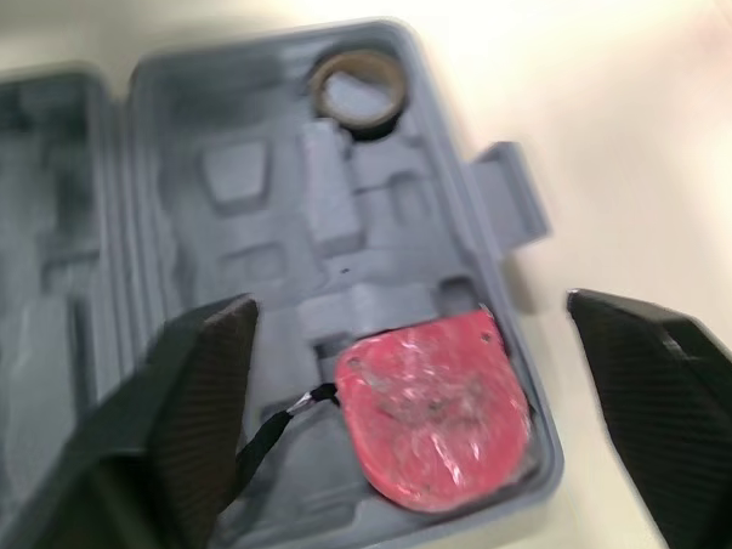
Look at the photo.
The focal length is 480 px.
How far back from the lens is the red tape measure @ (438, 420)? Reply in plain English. Along the camera's viewing axis, the red tape measure @ (438, 420) is 15.1 cm out.
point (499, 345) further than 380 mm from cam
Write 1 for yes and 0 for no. 0
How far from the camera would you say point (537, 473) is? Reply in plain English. The z-distance from the camera to point (537, 473) is 15.0 cm.
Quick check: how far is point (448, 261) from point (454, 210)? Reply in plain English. From point (448, 261) to point (454, 210) it is 2.0 cm.
